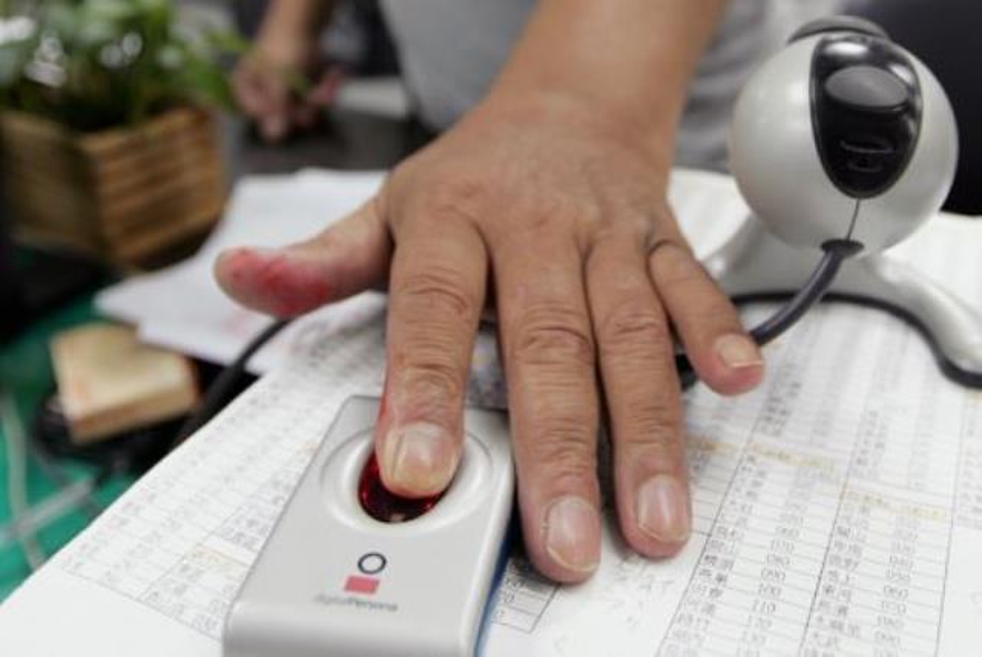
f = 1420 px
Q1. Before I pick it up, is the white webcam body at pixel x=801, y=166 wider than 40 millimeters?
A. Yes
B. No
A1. A.

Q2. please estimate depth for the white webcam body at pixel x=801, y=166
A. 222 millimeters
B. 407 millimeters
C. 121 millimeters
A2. B.

